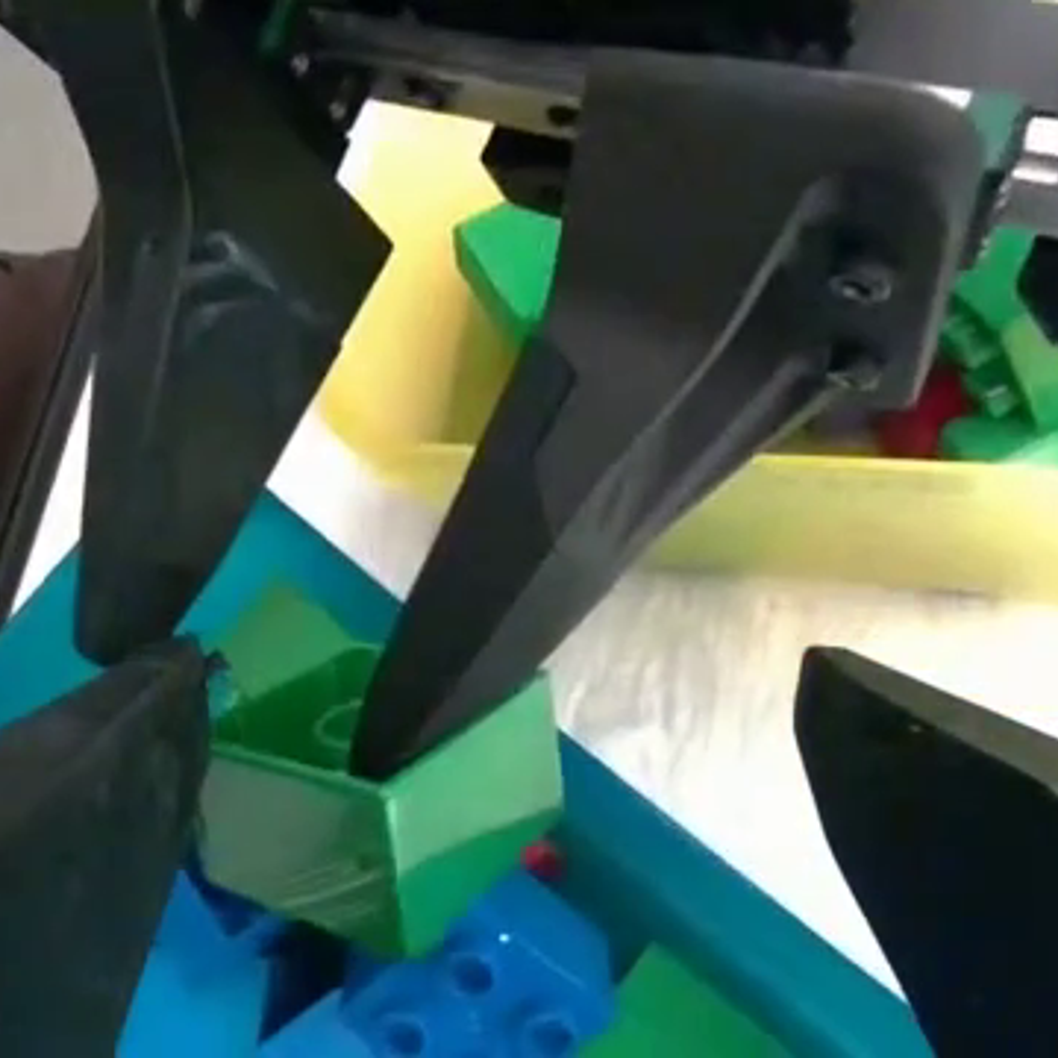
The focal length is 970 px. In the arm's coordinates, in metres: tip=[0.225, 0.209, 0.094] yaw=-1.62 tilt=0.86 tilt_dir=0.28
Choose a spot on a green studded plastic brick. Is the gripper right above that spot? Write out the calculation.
Green studded plastic brick: pixel (474, 803)
Going straight down, the gripper lands at: (511, 696)
Offset right in the image: about -0.010 m
Offset up in the image: about -0.008 m
Image right, in the arm's axes = (cos(yaw), sin(yaw)) = (cos(-1.62), sin(-1.62)) = (-0.049, -0.999)
Image up, in the arm's axes = (-sin(yaw), cos(yaw)) = (0.999, -0.049)
Move = offset right * image right + offset up * image up = -0.010 * (-0.049, -0.999) + (-0.008) * (0.999, -0.049) = (-0.008, 0.010) m
Target = tip + move = (0.225, 0.209) + (-0.008, 0.010) = (0.217, 0.219) m
Length of the move = sqrt((-0.008)^2 + 0.010^2) = 0.013 m
Lined up (within 0.02 m)? 0.013 < 0.02, so yes
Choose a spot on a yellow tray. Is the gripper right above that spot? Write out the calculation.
Yellow tray: pixel (959, 527)
Going straight down, the gripper lands at: (511, 696)
Offset right in the image: about 0.065 m
Offset up in the image: about 0.045 m
Image right, in the arm's axes = (cos(yaw), sin(yaw)) = (cos(-1.62), sin(-1.62)) = (-0.049, -0.999)
Image up, in the arm's axes = (-sin(yaw), cos(yaw)) = (0.999, -0.049)
Move = offset right * image right + offset up * image up = 0.065 * (-0.049, -0.999) + 0.045 * (0.999, -0.049) = (0.042, -0.067) m
Target = tip + move = (0.225, 0.209) + (0.042, -0.067) = (0.267, 0.142) m
Length of the move = sqrt(0.042^2 + (-0.067)^2) = 0.079 m
Lined up (within 0.02 m)? 0.079 >= 0.02, so no
